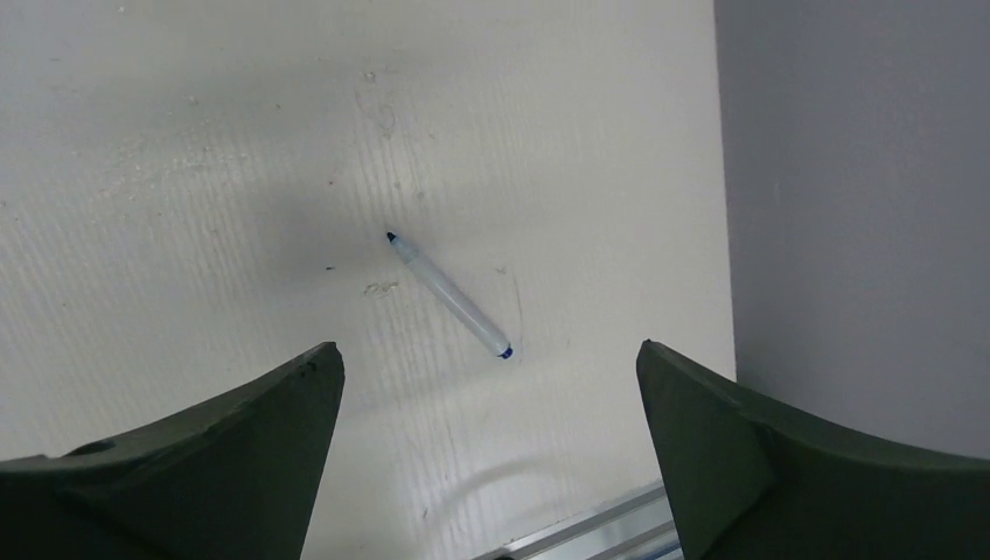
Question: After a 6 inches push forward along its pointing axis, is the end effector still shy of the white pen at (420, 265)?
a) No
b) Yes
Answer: a) No

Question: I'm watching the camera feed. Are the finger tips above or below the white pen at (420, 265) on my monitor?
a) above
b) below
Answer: b) below

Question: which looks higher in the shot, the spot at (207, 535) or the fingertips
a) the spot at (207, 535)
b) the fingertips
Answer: b) the fingertips

